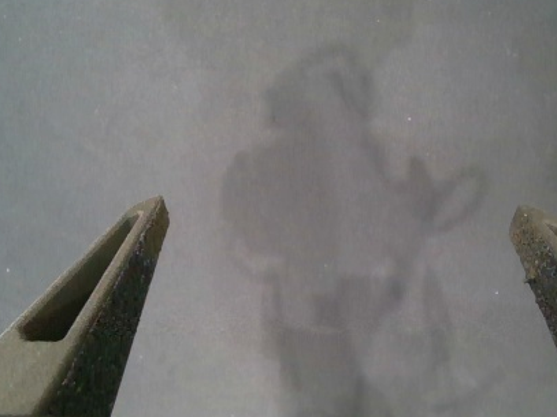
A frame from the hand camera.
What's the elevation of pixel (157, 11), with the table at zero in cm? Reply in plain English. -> Its height is 0.0 cm.
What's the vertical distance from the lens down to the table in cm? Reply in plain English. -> The camera is at 27.4 cm.
